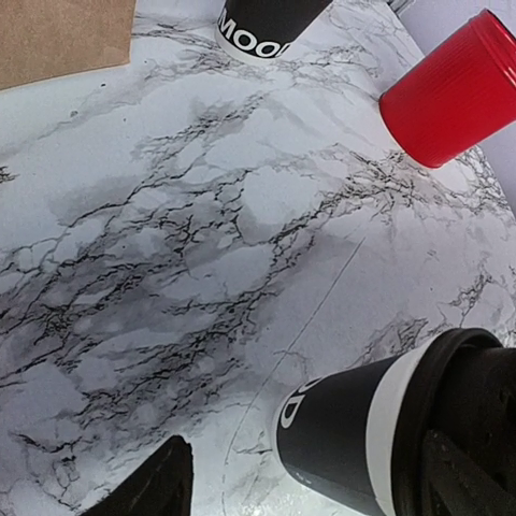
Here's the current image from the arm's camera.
To push the cup toward the red cylinder @ (470,88), should I put my hand on the left or right side of the cup, as seen from the camera?
Answer: left
Which should a helper touch first if told to work through the objects from left to right in this photo, the cup or the red cylinder @ (470,88)?
Answer: the cup
